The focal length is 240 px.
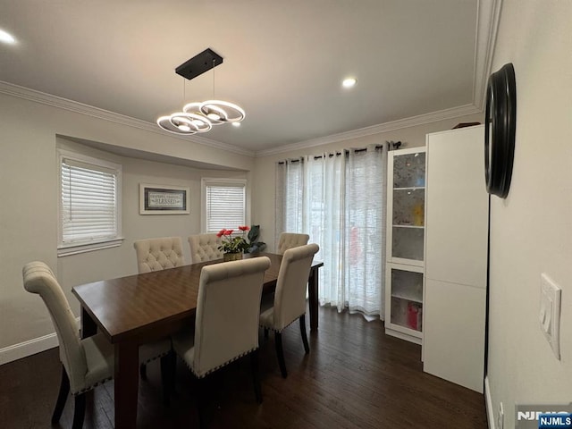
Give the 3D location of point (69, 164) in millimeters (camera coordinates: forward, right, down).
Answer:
(2789, -2515, -586)

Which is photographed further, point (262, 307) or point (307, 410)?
point (262, 307)

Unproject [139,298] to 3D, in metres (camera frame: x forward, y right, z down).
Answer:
(1.74, -1.06, 0.61)

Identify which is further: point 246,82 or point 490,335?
point 246,82

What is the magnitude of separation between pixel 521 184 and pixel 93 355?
7.86 feet

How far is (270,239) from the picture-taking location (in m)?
4.58

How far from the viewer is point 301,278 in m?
2.27

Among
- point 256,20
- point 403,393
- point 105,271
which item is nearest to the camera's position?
point 256,20

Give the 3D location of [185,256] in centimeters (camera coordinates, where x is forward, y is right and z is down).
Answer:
(423, -177, 73)

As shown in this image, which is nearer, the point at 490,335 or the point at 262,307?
the point at 490,335

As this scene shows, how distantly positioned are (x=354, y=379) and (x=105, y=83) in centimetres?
346

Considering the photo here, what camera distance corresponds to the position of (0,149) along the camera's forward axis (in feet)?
7.27

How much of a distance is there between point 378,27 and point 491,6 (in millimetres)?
579

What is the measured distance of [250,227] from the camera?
15.6 feet

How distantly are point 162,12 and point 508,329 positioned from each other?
8.12 ft

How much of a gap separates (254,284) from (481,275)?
1.79 m

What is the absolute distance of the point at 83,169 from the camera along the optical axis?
2982 millimetres

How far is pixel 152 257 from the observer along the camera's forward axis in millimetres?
2629

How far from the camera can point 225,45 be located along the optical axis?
1.73 m

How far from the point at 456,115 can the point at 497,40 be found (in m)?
1.50

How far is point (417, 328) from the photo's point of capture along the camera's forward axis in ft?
8.81

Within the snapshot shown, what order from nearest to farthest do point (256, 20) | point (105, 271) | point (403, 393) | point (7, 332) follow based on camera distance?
point (256, 20) < point (403, 393) < point (7, 332) < point (105, 271)

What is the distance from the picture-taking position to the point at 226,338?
161 cm
